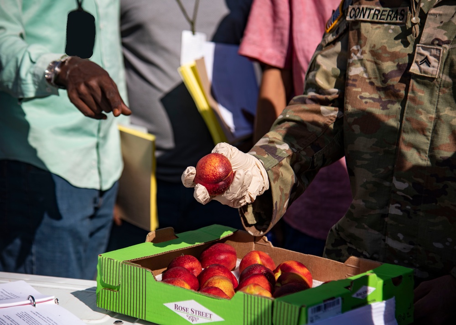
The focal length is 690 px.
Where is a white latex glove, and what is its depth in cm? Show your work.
Position in the image: (241, 180)
Edge pixels: (183, 185), (266, 174)
Apparent span = sqrt((266 - 183)^2 + (185 - 174)^2) = 84 px
Physical span ≈ 14.3 cm
Distance from the camera = focal length * physical span / apparent span = 690 * 14.3 / 84 = 117.5 cm
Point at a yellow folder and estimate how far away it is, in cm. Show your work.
Position in the image: (137, 179)
Edge pixels: (135, 129), (140, 227)
Apparent span = sqrt((140 - 135)^2 + (227 - 129)^2) = 98 px
Physical span ≈ 27.1 cm
Distance from the camera = focal length * physical span / apparent span = 690 * 27.1 / 98 = 190.8 cm
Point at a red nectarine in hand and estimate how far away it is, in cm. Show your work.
Position in the image: (214, 173)
Edge pixels: (209, 153), (219, 194)
Apparent span = sqrt((219 - 209)^2 + (194 - 153)^2) = 42 px
Physical span ≈ 6.9 cm
Distance from the camera = focal length * physical span / apparent span = 690 * 6.9 / 42 = 113.4 cm
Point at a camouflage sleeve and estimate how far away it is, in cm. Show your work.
Position in the image: (303, 135)
Edge pixels: (257, 235), (345, 22)
Apparent span = sqrt((345 - 257)^2 + (235 - 22)^2) = 230 px
Physical span ≈ 43.4 cm
Distance from the camera = focal length * physical span / apparent span = 690 * 43.4 / 230 = 130.2 cm
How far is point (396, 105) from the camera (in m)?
1.254
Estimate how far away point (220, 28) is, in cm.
192.4
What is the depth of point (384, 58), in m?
1.263
